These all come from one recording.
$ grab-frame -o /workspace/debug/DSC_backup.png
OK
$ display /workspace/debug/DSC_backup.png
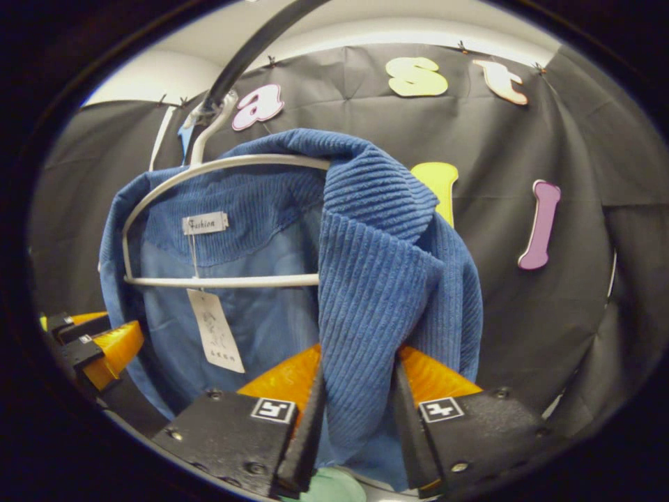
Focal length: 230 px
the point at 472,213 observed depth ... 480 millimeters
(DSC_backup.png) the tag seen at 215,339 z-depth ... 170 millimeters
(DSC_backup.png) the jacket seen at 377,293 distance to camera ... 90 millimeters
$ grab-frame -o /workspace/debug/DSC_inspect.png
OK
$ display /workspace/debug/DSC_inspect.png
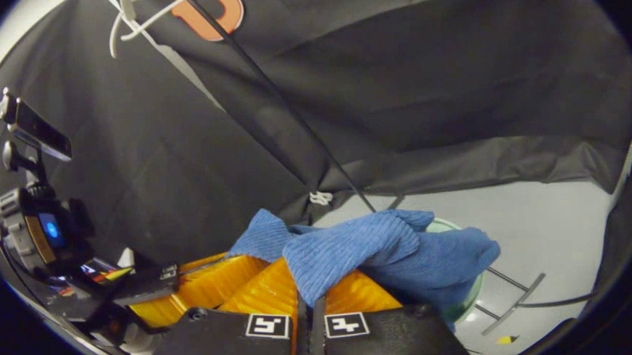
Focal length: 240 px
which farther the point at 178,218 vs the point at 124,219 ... The point at 178,218
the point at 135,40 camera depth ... 534 millimeters
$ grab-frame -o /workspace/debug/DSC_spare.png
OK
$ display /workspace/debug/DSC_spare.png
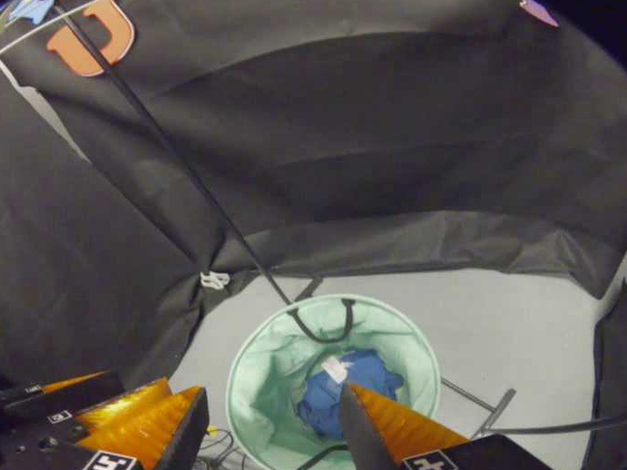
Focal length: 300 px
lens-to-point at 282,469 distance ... 231 millimeters
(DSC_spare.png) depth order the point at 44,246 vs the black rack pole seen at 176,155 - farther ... The point at 44,246
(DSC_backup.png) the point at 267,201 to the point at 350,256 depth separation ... 52 millimeters
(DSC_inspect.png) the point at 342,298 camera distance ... 95 millimeters
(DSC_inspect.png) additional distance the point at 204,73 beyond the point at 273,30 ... 169 millimeters
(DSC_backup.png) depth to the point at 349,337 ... 95 millimeters
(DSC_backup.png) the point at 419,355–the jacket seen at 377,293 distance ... 48 millimeters
